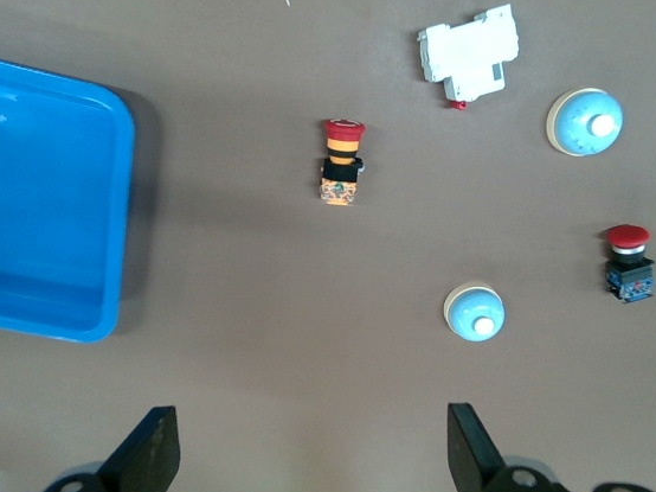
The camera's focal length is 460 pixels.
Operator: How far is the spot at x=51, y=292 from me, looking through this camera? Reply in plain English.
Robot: 50cm from the camera.
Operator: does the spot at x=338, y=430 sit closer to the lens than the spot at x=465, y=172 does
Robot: No.
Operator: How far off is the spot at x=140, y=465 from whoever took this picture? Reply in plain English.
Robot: The camera is 12cm from the spot at x=140, y=465.
